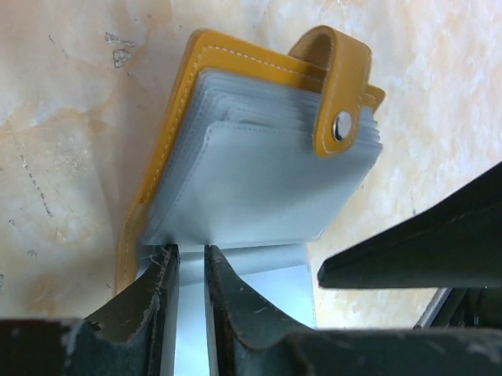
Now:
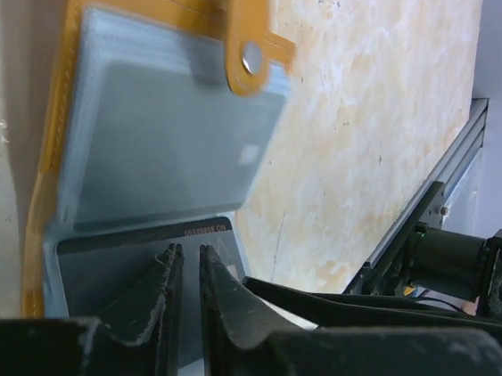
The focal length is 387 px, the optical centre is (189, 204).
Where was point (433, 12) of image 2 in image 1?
[459, 42]
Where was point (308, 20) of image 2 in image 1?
hidden
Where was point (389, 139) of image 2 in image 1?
[422, 188]
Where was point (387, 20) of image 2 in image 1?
[396, 66]
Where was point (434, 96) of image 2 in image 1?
[478, 127]
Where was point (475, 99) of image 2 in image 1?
out of view
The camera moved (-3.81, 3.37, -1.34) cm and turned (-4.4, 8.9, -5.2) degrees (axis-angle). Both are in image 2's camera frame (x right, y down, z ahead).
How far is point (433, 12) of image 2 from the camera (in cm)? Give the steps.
In image 1: (459, 42)
Lens distortion: small
With the camera's turn undone = (459, 42) rotated by (4.4, -8.9, 5.2) degrees = (398, 44)
Disparity in x = 398 - 433 = -35 px
Pixels from centre = 398 - 189 = 209 px
Depth = (focal length * move right - pixels from centre * move ahead) / disparity = (387 * (-3.81) - 209 * (-1.34)) / (-35) = (-1474.47 - (-280.06)) / (-35) = -1194.41 / (-35) = 34.1 cm
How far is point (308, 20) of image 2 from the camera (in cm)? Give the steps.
In image 1: hidden, so can't triangulate
Estimated depth ≈ 20.5 cm
